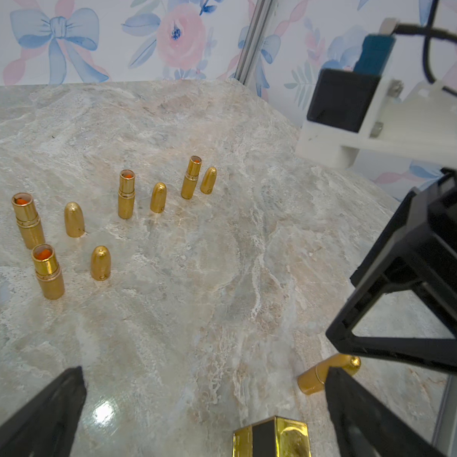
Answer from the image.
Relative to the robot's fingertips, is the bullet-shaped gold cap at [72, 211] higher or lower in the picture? The bullet-shaped gold cap at [72, 211] is higher in the picture.
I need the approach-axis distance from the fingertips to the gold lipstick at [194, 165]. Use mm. That'd be 283 mm.
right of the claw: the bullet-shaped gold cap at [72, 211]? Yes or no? No.
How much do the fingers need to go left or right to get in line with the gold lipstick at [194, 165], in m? Best guess: 0.015 m left.
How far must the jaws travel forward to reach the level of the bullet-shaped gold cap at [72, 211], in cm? That'd be 18.5 cm.
